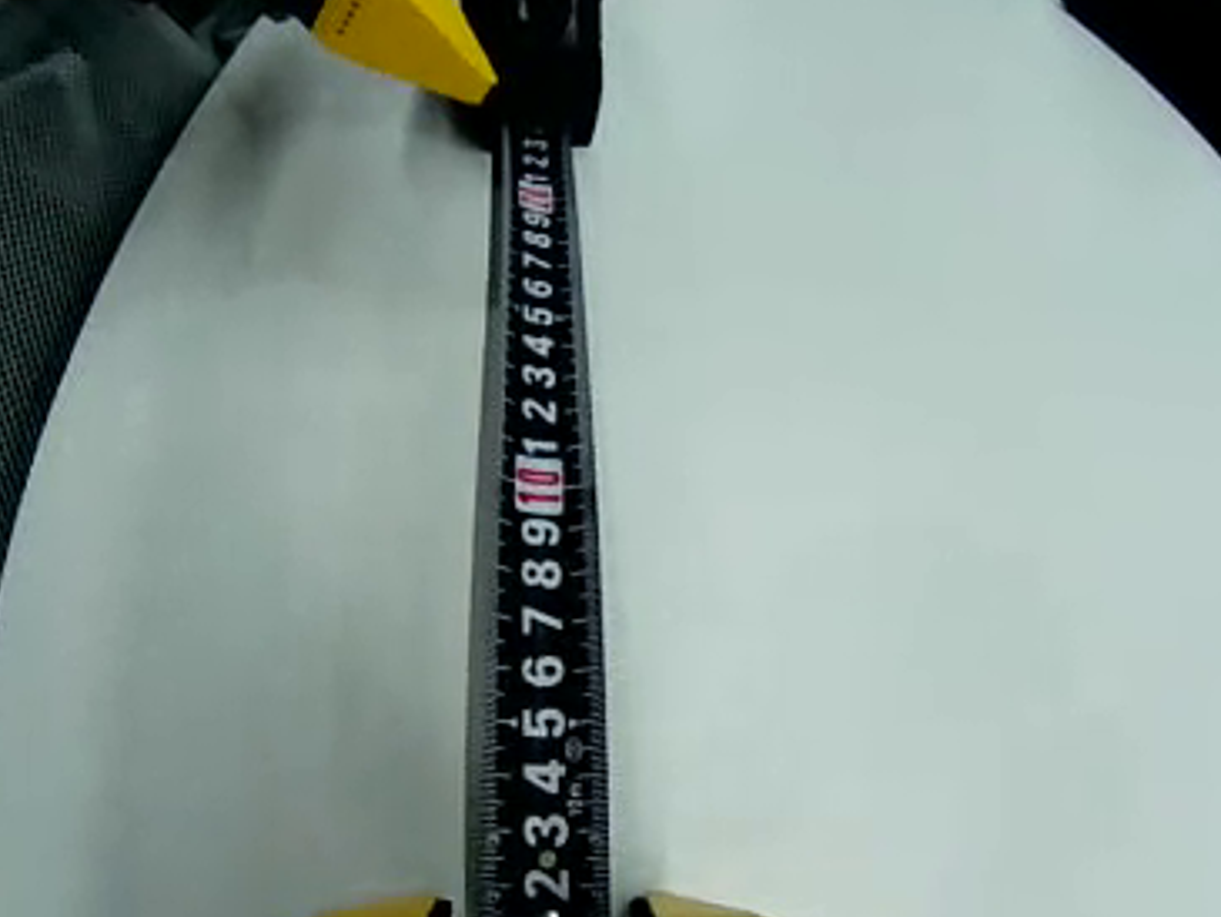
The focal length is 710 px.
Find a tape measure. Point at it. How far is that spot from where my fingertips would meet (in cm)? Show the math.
Where the fingertips would meet: pixel (540, 890), depth ≈ 12.5 cm
Tape measure: pixel (540, 747), depth ≈ 12.5 cm
Forward = object depth - fingertip depth = 12.5 - 12.5 = 0.0 cm
Right of the fingertips ≈ 0.0 cm
Down from the fingertips ≈ -2.9 cm
Total distance = √(forward² + right² + down²) = √(0.0² + 0.0² + (-2.9)²) = 2.9 cm
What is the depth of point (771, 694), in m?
0.138
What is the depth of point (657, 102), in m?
0.219
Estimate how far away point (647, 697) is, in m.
0.140
